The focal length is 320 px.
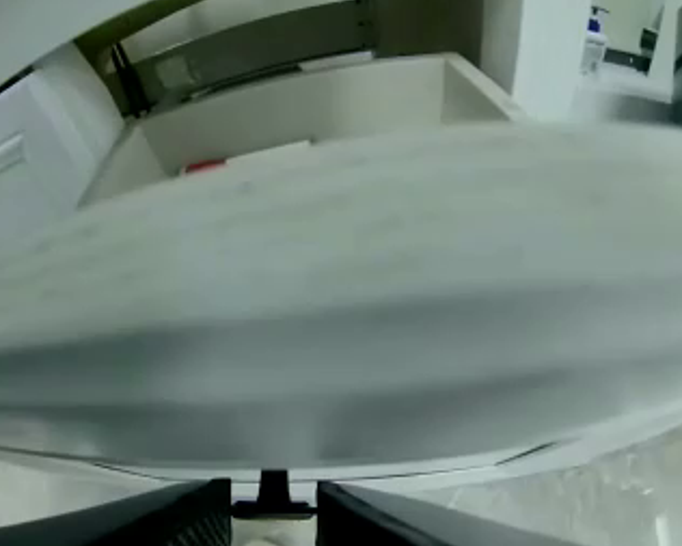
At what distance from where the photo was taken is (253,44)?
0.571 metres

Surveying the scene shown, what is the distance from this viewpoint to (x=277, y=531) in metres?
0.546

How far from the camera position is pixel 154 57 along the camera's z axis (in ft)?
1.823

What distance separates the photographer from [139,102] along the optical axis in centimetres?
57.5

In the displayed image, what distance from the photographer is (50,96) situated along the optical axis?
0.142 metres

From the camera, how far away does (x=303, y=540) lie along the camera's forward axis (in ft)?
1.742

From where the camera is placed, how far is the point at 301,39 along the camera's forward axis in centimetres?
57.7

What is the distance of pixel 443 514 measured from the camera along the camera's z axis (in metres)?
0.075

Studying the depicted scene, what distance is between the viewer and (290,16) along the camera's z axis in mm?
550
